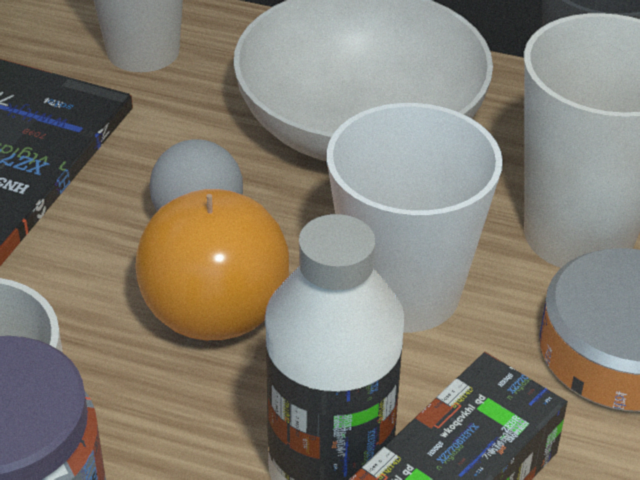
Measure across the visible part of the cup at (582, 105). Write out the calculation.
Real size: about 12.4 cm
Edges: (582, 14), (582, 254)
Size in the image = 254 - 14 = 240 px
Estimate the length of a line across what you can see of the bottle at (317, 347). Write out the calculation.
Real size: about 5.6 cm
Edges: (266, 347), (401, 347)
Size in the image = 401 - 266 = 135 px
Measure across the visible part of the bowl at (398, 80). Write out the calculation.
Real size: about 14.3 cm
Edges: (237, 80), (490, 80)
Size in the image = 490 - 237 = 253 px
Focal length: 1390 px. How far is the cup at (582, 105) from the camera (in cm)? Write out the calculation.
Distance from the camera = focal length * real size / size in the image = 1390 * 12.4 / 240 = 71.8 cm
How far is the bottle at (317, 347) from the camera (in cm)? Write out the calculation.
Distance from the camera = focal length * real size / size in the image = 1390 * 5.6 / 135 = 57.7 cm
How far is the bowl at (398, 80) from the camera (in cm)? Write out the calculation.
Distance from the camera = focal length * real size / size in the image = 1390 * 14.3 / 253 = 78.6 cm
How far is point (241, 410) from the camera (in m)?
0.668
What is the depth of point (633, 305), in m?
0.674
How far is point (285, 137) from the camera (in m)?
0.768
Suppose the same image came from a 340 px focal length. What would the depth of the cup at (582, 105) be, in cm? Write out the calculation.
Distance from the camera = focal length * real size / size in the image = 340 * 12.4 / 240 = 17.6 cm
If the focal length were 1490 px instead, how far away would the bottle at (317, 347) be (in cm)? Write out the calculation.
Distance from the camera = focal length * real size / size in the image = 1490 * 5.6 / 135 = 61.8 cm
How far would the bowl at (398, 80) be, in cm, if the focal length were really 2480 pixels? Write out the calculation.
Distance from the camera = focal length * real size / size in the image = 2480 * 14.3 / 253 = 140.2 cm
